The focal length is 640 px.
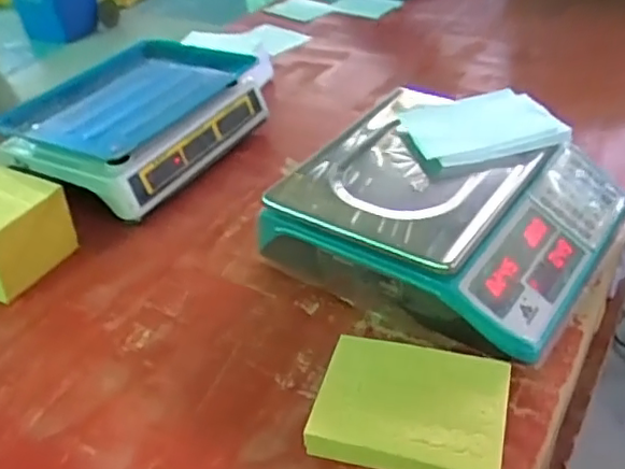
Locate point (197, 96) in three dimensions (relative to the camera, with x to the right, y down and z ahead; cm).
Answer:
(-16.8, -20.2, 94.0)

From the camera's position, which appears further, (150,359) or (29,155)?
(29,155)

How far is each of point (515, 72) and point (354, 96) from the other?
30.2cm

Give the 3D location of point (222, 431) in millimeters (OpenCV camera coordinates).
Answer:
(-82, 179, 583)

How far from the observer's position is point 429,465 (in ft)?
1.689

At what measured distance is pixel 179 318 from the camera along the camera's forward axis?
2.266 ft

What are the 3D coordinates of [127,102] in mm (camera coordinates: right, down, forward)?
(-271, -193, 943)

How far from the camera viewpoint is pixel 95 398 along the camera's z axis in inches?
24.45

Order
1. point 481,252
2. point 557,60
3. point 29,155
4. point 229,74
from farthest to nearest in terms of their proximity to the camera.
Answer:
point 557,60 > point 229,74 > point 29,155 > point 481,252

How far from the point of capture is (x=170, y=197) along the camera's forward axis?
847mm

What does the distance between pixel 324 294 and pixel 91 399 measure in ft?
0.833

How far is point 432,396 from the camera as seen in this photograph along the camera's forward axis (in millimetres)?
558

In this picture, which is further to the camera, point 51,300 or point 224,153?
point 224,153

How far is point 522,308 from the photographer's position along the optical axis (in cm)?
60.0

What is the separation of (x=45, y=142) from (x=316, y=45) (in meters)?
0.602

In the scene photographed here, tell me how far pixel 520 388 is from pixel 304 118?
0.594 meters

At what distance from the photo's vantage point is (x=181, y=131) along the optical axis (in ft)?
2.812

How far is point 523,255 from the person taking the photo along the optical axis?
63.8 centimetres

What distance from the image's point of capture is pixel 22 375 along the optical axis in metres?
0.652

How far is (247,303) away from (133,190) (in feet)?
0.715

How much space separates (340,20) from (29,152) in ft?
2.680

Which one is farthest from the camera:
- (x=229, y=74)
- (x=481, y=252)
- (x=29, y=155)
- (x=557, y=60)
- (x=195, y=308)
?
(x=557, y=60)

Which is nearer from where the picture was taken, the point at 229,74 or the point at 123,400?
the point at 123,400
